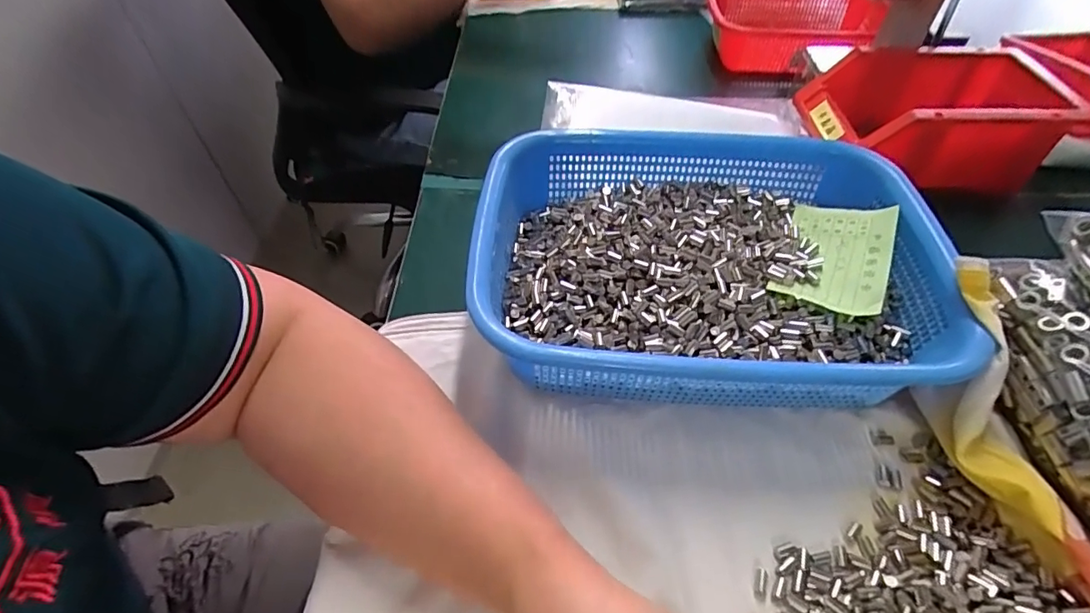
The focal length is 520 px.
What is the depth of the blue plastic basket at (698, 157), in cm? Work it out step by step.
Edges: (468, 315), (991, 335)
True size ≈ 35.0 cm
Size in pixels = sqrt((991 - 468)^2 + (335 - 315)^2) = 523 px
Distance from the camera = focal length * true size / size in pixels = 520 * 35.0 / 523 = 34.8 cm
